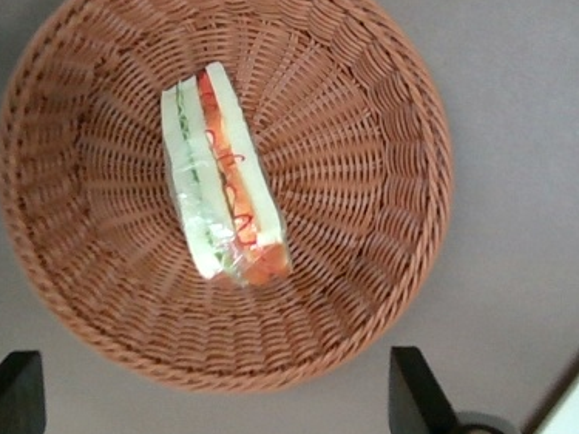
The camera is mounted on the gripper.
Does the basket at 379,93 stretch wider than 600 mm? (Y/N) N
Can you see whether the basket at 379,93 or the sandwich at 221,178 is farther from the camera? the basket
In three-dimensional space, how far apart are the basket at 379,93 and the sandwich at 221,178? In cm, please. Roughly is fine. approx. 12 cm
